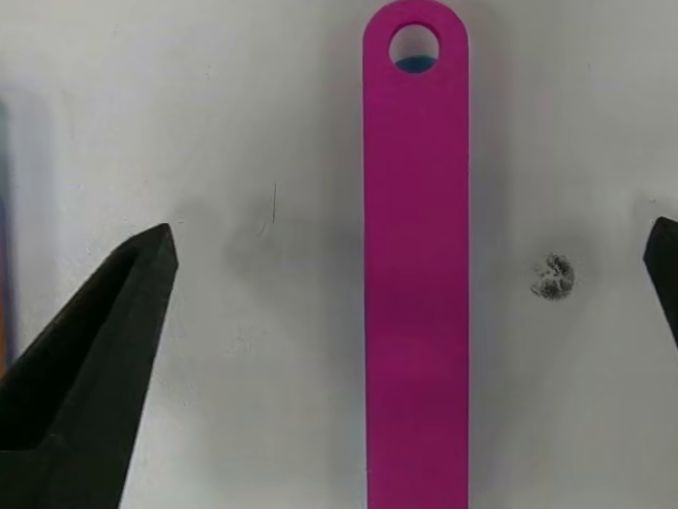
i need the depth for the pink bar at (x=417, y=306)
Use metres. Around 0.122 m
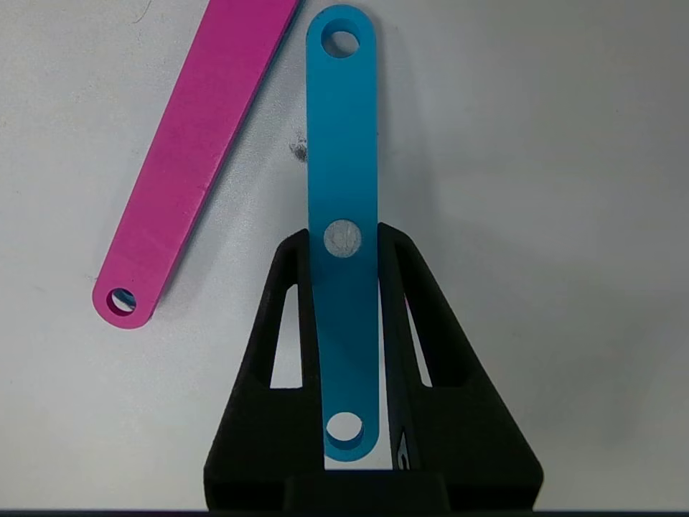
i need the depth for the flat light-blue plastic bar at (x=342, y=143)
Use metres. Around 0.123 m
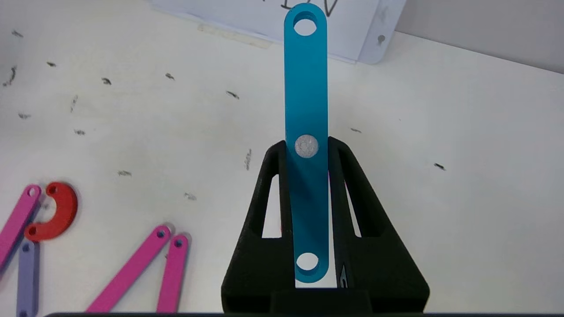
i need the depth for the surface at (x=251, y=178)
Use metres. Around 0.341 m
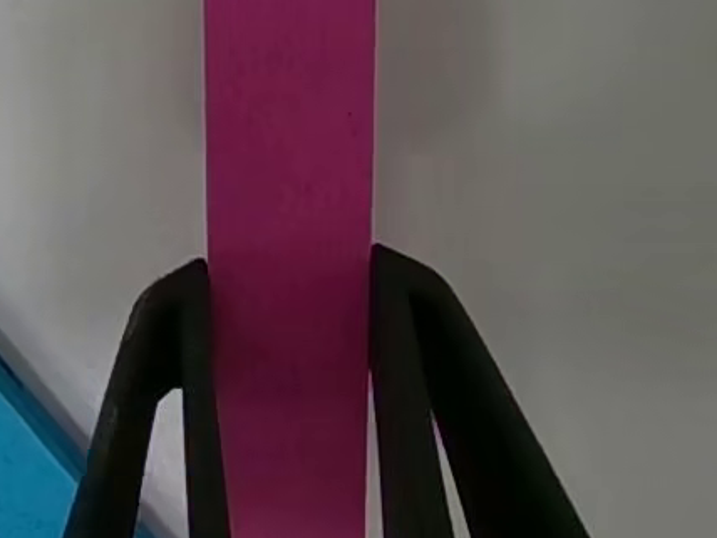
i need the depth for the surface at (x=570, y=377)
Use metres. Around 0.148 m
